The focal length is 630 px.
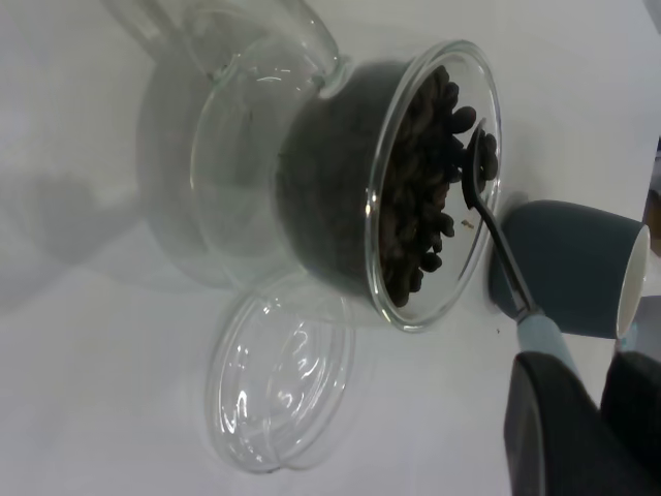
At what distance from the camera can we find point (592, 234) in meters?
0.427

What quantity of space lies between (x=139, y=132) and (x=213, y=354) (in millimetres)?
91

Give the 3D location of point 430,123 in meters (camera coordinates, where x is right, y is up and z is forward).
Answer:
(0.028, 0.040, 0.193)

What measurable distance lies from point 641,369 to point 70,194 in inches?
6.13

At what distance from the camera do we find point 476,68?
21.0 centimetres

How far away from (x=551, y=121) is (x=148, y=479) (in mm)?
421

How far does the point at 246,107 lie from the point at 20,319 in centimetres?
10.9

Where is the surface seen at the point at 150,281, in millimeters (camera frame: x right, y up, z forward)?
(-64, -9, 216)

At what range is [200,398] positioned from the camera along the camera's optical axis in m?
0.245

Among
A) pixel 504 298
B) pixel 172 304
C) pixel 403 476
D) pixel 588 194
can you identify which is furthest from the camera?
pixel 588 194

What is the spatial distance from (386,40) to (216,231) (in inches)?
5.41

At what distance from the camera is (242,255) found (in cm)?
24.9

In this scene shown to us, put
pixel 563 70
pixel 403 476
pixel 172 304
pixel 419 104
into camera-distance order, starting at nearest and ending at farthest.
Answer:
pixel 419 104 < pixel 172 304 < pixel 403 476 < pixel 563 70

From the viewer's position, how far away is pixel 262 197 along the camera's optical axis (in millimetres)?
253

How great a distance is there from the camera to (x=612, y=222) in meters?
0.434

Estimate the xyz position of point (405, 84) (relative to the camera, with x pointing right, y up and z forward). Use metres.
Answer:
(0.019, 0.048, 0.177)

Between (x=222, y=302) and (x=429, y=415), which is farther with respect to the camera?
(x=429, y=415)

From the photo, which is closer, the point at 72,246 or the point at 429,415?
the point at 72,246

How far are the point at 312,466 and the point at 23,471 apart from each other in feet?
0.521

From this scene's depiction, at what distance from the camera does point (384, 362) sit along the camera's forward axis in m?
0.362

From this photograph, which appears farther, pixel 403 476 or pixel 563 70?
pixel 563 70

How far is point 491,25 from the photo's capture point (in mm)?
397

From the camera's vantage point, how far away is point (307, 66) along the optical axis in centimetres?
26.3
